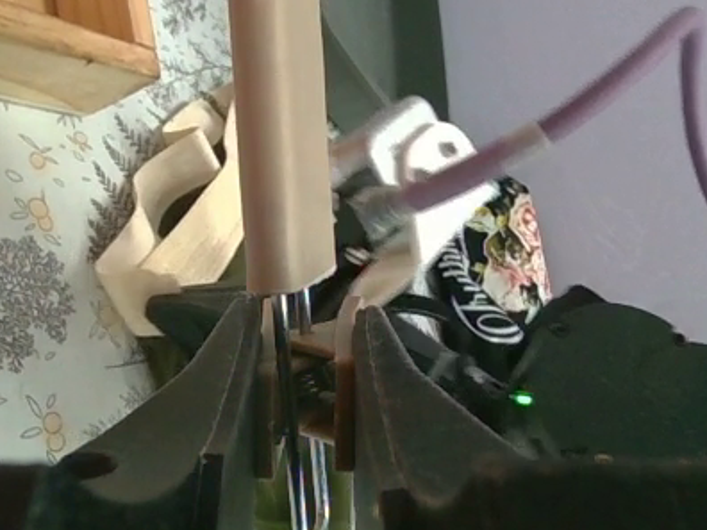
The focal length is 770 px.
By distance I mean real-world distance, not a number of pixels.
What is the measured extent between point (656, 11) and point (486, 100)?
0.642ft

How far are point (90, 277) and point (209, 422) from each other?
0.295 m

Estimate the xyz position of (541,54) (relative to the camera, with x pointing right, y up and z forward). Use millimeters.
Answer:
(206, 232, 837)

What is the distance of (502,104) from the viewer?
86.1 cm

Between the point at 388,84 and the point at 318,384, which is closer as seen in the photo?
the point at 318,384

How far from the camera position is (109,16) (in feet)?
1.169

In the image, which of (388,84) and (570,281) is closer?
(388,84)

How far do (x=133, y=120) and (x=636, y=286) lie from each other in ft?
1.969

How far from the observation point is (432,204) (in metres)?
0.228

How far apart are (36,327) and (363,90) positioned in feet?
1.111

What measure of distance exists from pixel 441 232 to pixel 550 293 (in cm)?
60.2

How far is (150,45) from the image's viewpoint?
0.358m

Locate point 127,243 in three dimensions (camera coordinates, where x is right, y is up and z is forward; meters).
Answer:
(-0.109, 0.011, 0.366)

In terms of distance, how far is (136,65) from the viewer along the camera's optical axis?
345 millimetres

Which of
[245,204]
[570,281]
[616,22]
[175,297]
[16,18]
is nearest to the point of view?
[245,204]

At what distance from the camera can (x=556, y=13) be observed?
0.825 meters

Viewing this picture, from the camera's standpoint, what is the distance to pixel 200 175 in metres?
0.413

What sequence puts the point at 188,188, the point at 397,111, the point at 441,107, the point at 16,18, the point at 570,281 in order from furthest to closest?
the point at 570,281, the point at 441,107, the point at 188,188, the point at 16,18, the point at 397,111

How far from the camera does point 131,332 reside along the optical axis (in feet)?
1.232

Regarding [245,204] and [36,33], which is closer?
[245,204]

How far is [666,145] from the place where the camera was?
80.1cm

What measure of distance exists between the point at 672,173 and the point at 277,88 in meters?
0.766

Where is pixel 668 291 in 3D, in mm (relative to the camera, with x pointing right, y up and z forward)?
(328, -27, 819)
